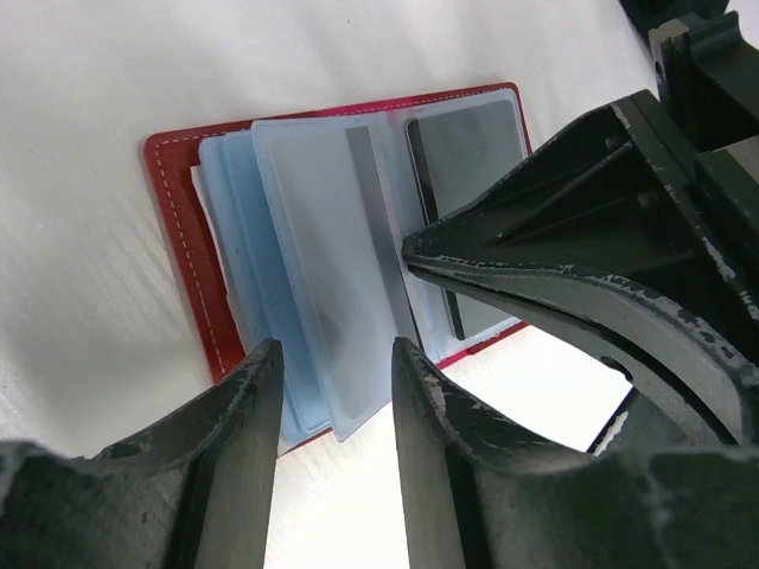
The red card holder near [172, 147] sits 7.3 centimeters from the gripper's fingertips.
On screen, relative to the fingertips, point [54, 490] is lower.
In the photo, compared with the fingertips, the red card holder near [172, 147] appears higher.
